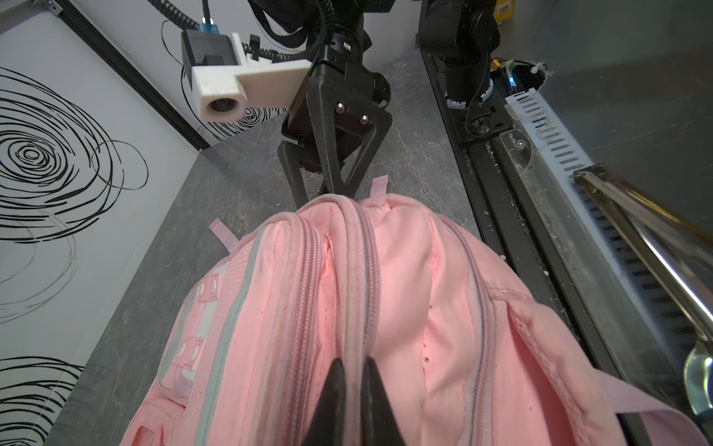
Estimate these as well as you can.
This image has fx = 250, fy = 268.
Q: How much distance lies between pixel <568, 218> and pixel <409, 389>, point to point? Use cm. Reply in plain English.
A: Between pixel <568, 218> and pixel <409, 389>, the distance is 27.0 cm.
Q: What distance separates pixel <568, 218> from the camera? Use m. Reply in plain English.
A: From the viewpoint of this photo, pixel <568, 218> is 0.259 m away.
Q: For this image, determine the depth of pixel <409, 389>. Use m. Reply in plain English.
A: Relative to the camera, pixel <409, 389> sits at a depth of 0.091 m.
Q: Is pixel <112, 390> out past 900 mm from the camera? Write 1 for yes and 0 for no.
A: 0
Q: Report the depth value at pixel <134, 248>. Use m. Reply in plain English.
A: Seen from the camera, pixel <134, 248> lies at a depth of 0.614 m.
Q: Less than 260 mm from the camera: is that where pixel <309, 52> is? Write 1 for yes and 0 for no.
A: 1
